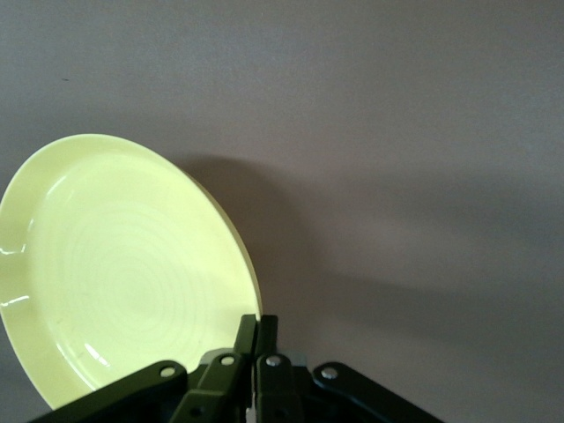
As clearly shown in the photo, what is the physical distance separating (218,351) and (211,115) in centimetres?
16.3

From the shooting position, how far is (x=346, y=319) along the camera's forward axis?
0.25 m

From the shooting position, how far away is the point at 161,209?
0.18 metres

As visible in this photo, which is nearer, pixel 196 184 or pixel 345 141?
pixel 196 184

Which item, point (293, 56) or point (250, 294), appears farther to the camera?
point (293, 56)

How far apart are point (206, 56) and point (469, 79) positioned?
167 millimetres

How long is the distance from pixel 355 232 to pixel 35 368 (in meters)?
0.22

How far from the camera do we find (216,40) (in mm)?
224

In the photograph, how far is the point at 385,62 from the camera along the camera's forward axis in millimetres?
210

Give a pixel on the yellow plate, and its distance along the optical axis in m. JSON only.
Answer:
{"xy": [124, 273], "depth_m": 0.196}

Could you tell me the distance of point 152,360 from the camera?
7.85 inches

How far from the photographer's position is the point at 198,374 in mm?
118

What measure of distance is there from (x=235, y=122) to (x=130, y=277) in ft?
0.39

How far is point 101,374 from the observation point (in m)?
0.21

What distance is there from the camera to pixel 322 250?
0.800 ft

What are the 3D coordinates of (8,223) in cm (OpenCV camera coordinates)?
(-15.9, 0.6, 19.5)

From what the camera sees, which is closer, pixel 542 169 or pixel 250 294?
pixel 250 294

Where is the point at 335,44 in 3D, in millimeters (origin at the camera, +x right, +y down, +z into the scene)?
(32, -105, 212)
